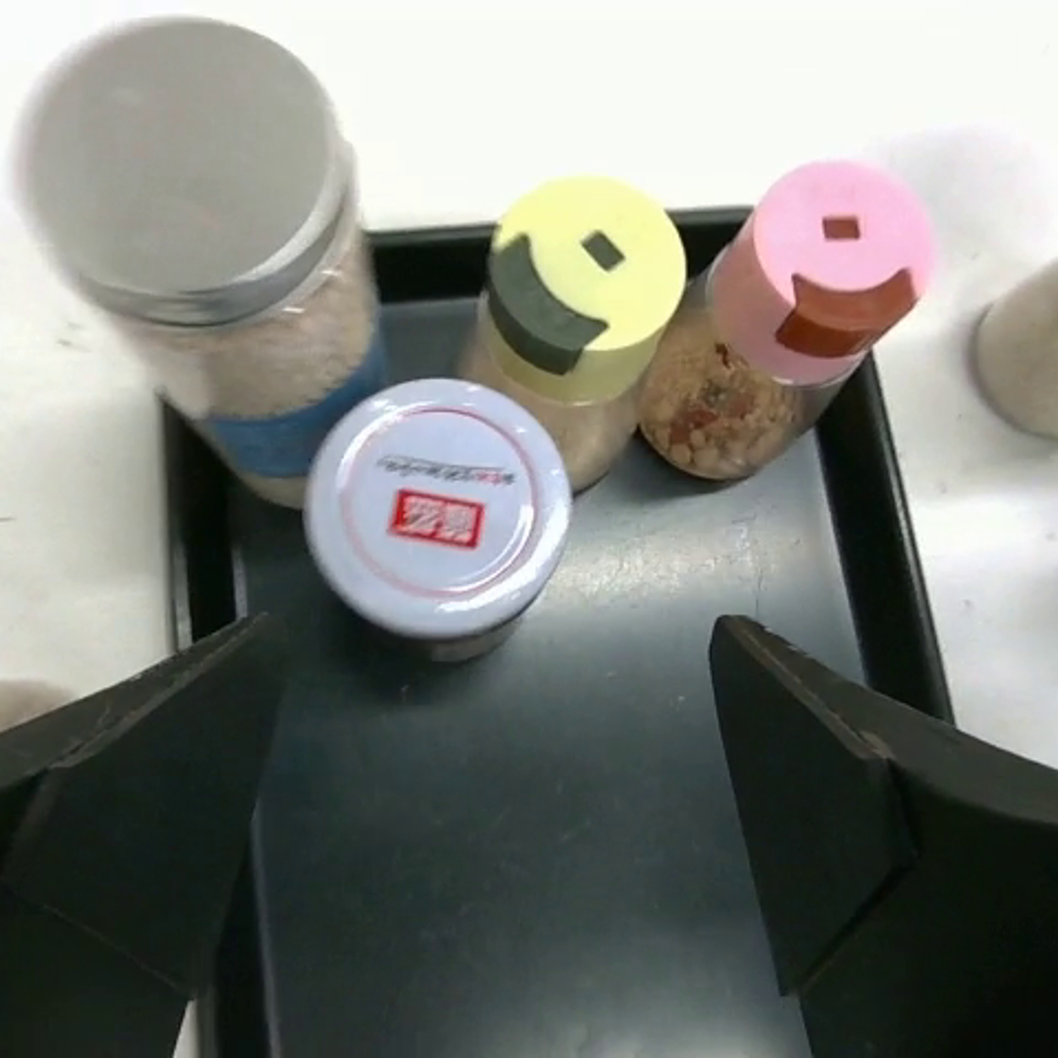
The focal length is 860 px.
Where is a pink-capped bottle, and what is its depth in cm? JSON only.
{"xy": [829, 258], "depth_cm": 20.9}
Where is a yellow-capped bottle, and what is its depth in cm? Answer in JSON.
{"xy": [585, 285], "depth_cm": 20.1}
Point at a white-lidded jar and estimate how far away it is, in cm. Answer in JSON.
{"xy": [437, 516], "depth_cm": 19.9}
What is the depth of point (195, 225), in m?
0.151
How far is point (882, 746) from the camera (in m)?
0.086
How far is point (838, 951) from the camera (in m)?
0.090
